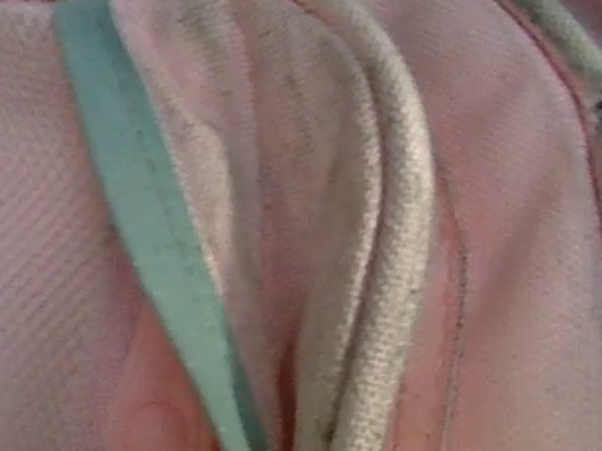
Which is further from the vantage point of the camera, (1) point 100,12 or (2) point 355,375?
(1) point 100,12

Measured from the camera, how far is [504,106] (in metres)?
0.097

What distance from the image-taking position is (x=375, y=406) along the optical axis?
7.7 centimetres

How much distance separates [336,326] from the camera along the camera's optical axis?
8.1cm

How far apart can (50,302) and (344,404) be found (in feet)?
0.150

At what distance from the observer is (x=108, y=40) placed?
0.105 m

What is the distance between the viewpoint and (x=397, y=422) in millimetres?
90

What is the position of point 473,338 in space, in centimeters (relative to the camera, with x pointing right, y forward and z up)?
(2.0, 9.1, -1.3)

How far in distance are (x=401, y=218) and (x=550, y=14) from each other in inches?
1.45

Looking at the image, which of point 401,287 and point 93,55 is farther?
point 93,55

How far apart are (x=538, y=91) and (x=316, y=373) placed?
4.5 centimetres

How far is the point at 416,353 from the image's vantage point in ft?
0.299

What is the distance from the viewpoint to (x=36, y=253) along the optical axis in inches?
4.08

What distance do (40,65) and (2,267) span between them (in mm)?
29

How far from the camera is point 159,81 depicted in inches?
3.98

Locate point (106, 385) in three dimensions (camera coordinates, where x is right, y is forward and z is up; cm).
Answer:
(-2.5, 9.7, -2.0)

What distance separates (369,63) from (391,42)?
1.4 centimetres

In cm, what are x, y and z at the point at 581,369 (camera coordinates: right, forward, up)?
(3.1, 8.5, -1.6)

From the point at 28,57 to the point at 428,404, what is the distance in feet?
0.240

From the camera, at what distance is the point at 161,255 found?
93mm
